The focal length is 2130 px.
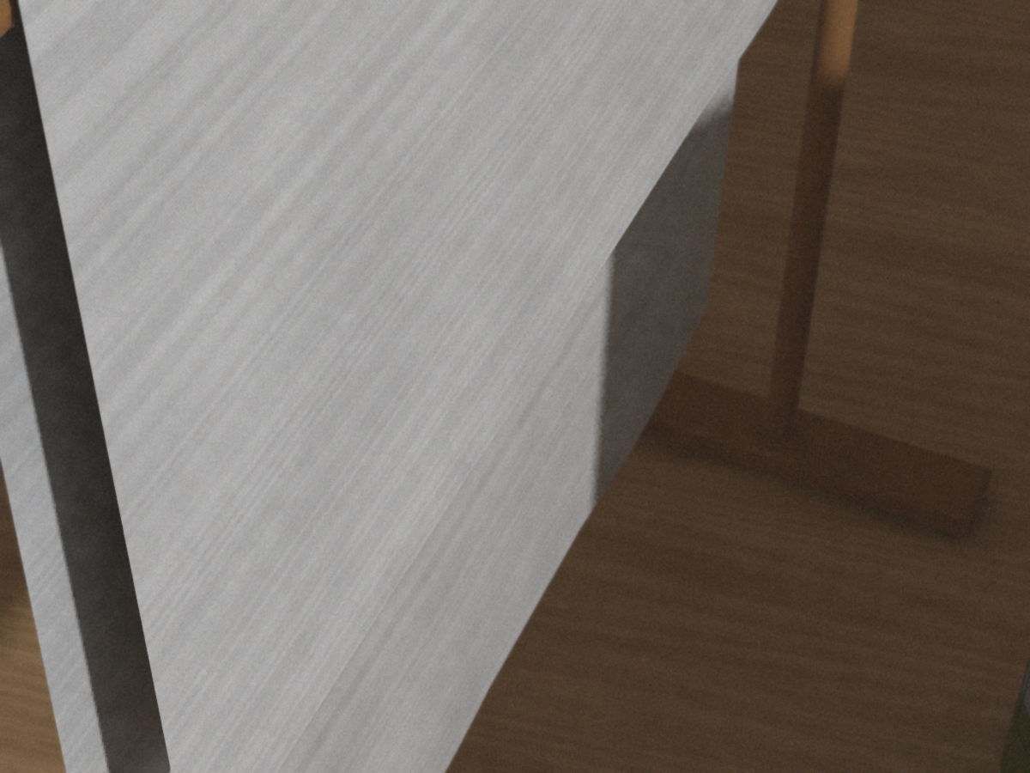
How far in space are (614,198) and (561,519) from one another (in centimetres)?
16.2

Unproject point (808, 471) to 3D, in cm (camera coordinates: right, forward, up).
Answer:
(11.1, 80.5, -3.2)

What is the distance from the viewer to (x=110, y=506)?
33.4 centimetres

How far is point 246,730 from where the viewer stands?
359 mm

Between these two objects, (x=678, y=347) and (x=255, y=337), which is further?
(x=678, y=347)

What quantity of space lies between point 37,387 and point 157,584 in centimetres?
3.4

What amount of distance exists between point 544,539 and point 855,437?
0.248 meters

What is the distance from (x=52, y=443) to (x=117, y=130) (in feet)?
0.210

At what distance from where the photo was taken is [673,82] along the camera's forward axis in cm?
48.8

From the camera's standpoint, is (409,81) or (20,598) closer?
(409,81)

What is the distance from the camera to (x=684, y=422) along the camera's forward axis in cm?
82.0

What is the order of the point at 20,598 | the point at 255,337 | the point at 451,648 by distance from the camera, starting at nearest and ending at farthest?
1. the point at 255,337
2. the point at 451,648
3. the point at 20,598

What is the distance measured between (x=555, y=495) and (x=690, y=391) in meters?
0.245

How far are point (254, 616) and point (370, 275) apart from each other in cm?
5.9

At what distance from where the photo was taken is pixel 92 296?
0.270 m

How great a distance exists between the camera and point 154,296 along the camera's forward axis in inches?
11.23

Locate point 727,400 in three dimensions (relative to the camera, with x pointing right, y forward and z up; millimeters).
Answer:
(83, 828, -5)

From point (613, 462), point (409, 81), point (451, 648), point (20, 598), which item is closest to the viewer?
point (409, 81)

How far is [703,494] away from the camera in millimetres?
809

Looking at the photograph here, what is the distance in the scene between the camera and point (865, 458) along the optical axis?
0.807m

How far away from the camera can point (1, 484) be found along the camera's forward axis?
2.651 ft

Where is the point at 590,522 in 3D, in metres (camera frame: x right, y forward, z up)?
(0.028, 0.798, -0.051)
